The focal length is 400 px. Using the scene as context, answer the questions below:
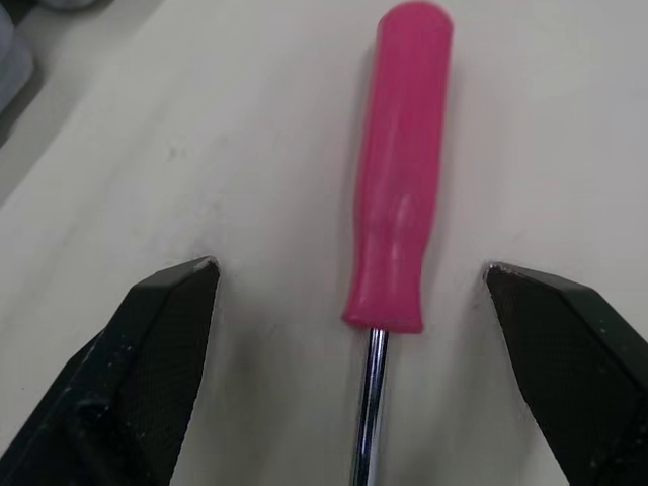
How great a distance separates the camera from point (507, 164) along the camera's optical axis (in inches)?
4.27

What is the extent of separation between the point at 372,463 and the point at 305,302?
0.131 ft

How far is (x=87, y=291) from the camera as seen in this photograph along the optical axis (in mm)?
103

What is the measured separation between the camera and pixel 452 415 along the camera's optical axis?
9.2 centimetres

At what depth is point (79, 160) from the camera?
0.364ft

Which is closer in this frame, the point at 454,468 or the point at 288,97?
the point at 454,468

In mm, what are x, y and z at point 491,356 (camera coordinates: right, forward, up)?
(40, 96, -27)

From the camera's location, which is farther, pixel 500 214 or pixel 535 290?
pixel 500 214

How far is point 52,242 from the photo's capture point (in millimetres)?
106

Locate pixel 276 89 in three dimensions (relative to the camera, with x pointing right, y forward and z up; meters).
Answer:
(-0.014, 0.117, 0.046)

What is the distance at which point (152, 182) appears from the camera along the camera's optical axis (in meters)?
0.110

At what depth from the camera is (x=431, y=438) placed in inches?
3.59

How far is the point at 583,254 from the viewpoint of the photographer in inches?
4.01

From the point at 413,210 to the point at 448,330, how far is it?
0.031 metres

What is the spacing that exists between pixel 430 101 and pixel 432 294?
0.048m

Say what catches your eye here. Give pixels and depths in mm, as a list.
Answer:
- pink-handled screwdriver (400, 172): 93 mm

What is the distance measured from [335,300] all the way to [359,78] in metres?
0.066
